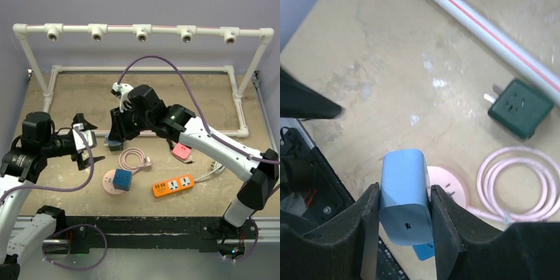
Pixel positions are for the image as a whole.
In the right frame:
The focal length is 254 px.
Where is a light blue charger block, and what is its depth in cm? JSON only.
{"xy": [406, 198], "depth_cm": 12.9}
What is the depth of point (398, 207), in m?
0.129
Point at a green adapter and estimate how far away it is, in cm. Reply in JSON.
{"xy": [520, 108], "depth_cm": 29.8}
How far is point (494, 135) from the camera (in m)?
0.364
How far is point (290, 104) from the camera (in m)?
0.113
